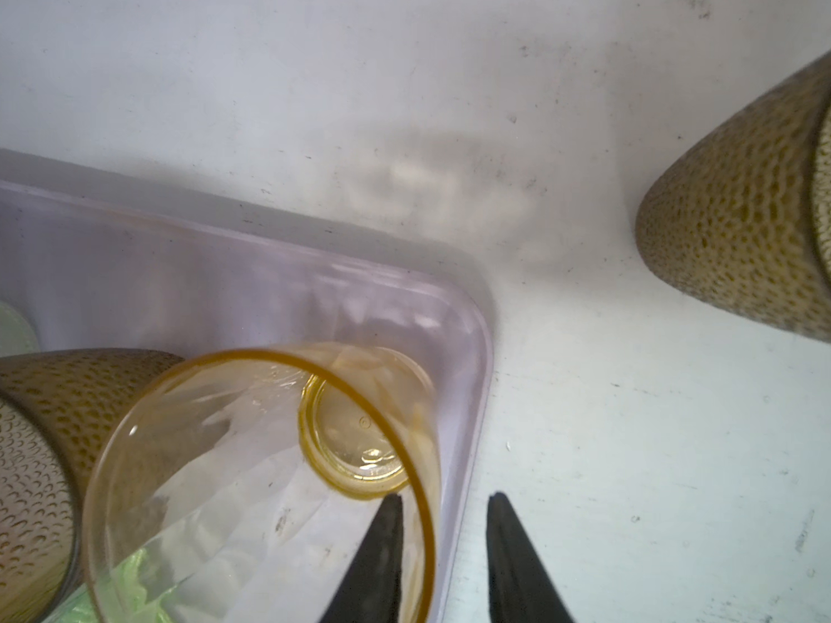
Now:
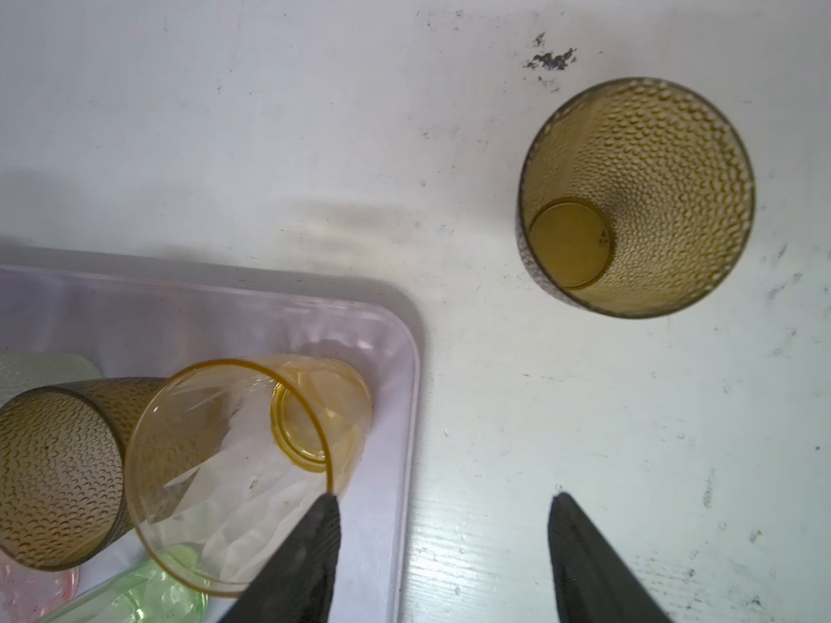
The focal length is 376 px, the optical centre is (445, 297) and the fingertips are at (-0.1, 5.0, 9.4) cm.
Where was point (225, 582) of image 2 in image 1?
out of view
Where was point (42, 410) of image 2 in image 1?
out of view
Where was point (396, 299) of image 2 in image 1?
[462, 272]
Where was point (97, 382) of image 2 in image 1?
[28, 362]
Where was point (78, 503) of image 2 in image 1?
out of view
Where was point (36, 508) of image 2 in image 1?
out of view
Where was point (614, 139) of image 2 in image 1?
out of view
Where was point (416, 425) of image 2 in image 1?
[477, 437]
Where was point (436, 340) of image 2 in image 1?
[508, 331]
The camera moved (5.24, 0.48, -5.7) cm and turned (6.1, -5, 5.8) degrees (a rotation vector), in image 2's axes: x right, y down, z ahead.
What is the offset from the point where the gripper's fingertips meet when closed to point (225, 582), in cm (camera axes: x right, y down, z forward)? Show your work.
Match in image 1: out of view, so can't triangulate
Estimated depth ≈ 14.5 cm
Right of the camera ≈ -8.5 cm
Down from the camera ≈ 10.3 cm
From the fingertips = (right, down, depth) − fingertips = (-8.5, 10.3, 14.5) − (-0.1, 5.0, 9.4) = (-8.4, 5.3, 5.1) cm
Would closing now pinch that exact spot? no
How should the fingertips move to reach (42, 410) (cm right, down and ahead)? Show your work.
Match in image 1: out of view, so can't triangulate
Estimated depth ≈ 17.6 cm
Right of the camera ≈ -19.0 cm
Down from the camera ≈ 5.0 cm
From the fingertips = (right, down, depth) − fingertips = (-19.0, 5.0, 17.6) − (-0.1, 5.0, 9.4) = (-18.9, 0.0, 8.2) cm
Would closing now pinch that exact spot? no
